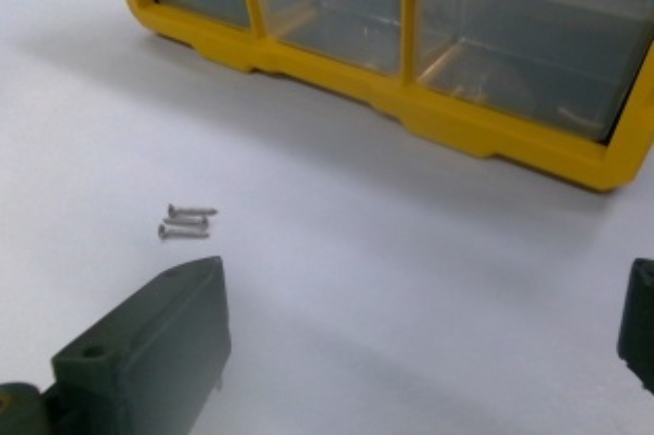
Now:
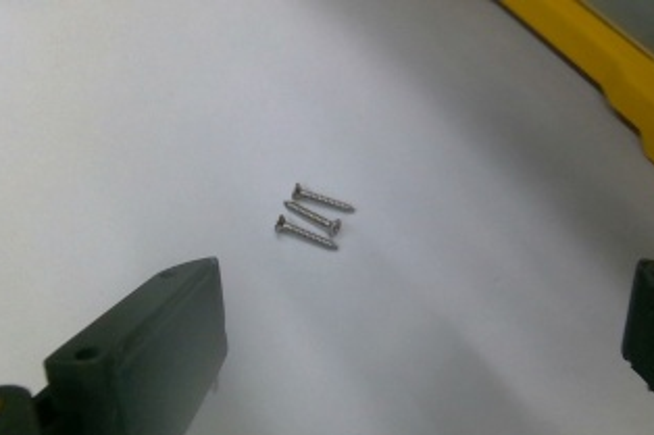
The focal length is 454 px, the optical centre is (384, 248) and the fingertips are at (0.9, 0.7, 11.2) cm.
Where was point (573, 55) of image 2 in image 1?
[343, 89]
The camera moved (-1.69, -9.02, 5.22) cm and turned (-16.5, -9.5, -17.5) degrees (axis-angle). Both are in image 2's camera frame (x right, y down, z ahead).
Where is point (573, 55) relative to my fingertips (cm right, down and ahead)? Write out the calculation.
Same point in image 1: (343, 89)
Lens distortion: small
Corrected for the turn = (343, 89) rotated by (16.5, 9.5, 17.5) degrees = (498, -74)
Parallax in y = -74 - 55 = -129 px
Pixels from centre = -74 - 248 = -322 px
Depth = (focal length * move down - pixels from centre * move ahead) / parallax = (454 * (-9.02) - (-322) * 5.22) / (-129) = (-4095.08 - (-1680.84)) / (-129) = -2414.24 / (-129) = 18.7 cm
Right of the camera = (x - centre x) * depth / focal length = (573 - 384) * 18.7 / 454 = 7.8 cm
Down from the camera = (y - centre y) * depth / focal length = (55 - 248) * 18.7 / 454 = -7.9 cm
Offset = (right, down, depth) - fingertips = (7.8, -7.9, 18.7) - (0.9, 0.7, 11.2) = (6.9, -8.6, 7.5) cm
Would closing now pinch that exact spot? no
